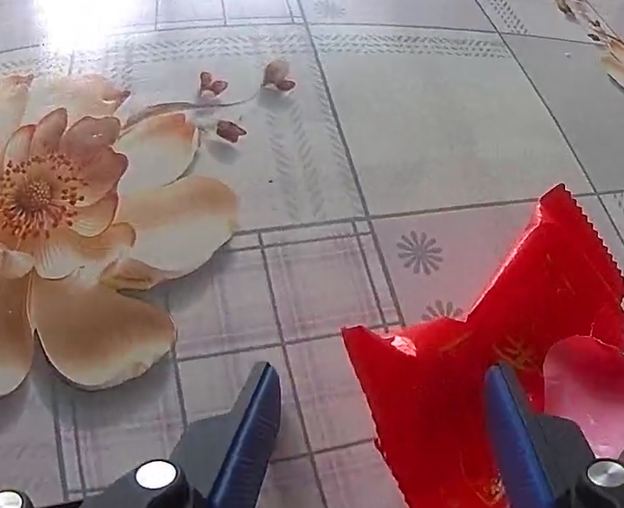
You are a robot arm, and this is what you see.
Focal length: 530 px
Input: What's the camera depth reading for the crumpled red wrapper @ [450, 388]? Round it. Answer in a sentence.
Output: The camera is separated from the crumpled red wrapper @ [450, 388] by 11 centimeters.
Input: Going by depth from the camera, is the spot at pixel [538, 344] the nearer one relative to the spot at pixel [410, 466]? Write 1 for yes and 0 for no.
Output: 0
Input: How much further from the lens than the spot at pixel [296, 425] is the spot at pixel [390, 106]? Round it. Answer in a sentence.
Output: The front-to-back separation from the spot at pixel [296, 425] back to the spot at pixel [390, 106] is 6 centimeters.
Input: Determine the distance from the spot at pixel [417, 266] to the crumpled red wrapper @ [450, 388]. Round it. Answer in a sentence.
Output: A string stretched from the spot at pixel [417, 266] to the crumpled red wrapper @ [450, 388] would measure 5 centimeters.
